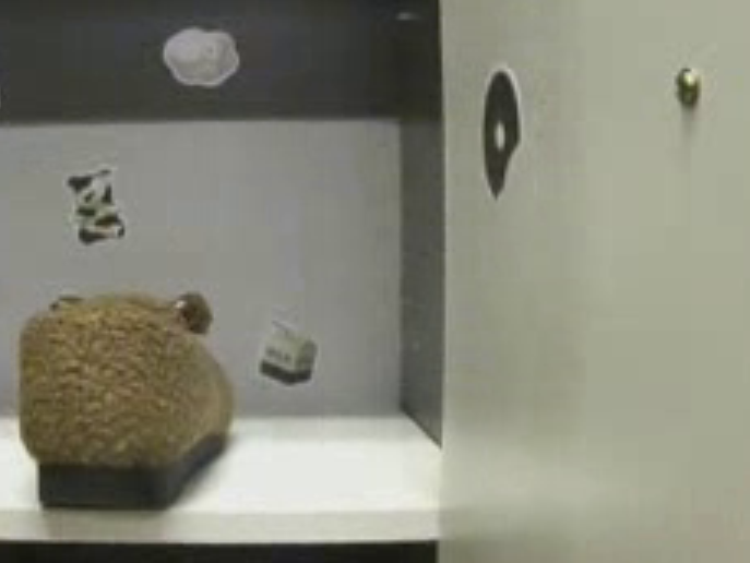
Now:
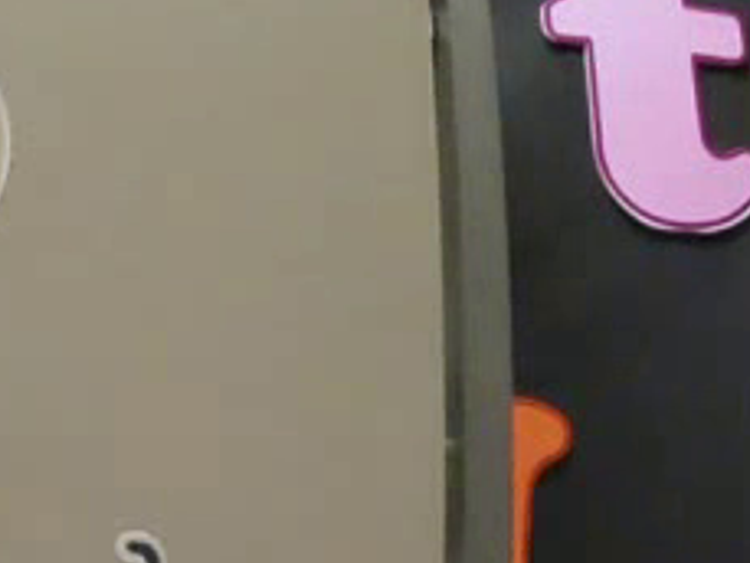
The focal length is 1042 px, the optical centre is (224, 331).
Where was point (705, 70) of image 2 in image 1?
out of view
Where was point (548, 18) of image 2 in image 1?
out of view
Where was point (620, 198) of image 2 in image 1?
out of view
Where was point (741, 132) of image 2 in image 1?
out of view
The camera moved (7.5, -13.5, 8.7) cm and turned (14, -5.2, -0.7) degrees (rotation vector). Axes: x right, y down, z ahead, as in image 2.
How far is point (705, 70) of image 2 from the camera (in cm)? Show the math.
Same point in image 1: out of view, so can't triangulate
Depth ≈ 81.7 cm
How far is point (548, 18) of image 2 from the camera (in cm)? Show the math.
Same point in image 1: out of view, so can't triangulate
Depth ≈ 84.4 cm
